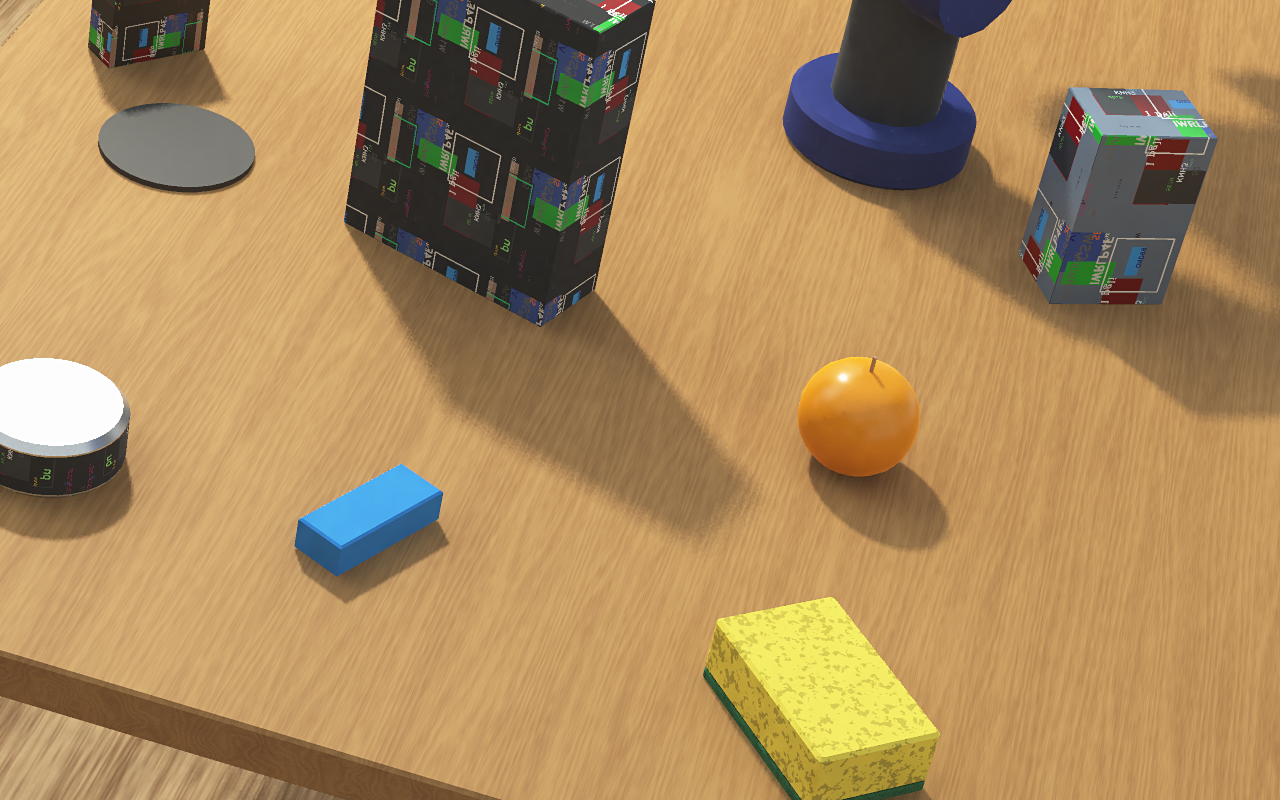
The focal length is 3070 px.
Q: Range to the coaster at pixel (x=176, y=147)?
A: 1.91m.
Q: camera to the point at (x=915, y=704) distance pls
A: 1.55m.
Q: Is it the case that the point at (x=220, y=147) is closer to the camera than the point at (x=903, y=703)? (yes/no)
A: No.
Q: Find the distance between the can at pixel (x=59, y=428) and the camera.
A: 1.61m.
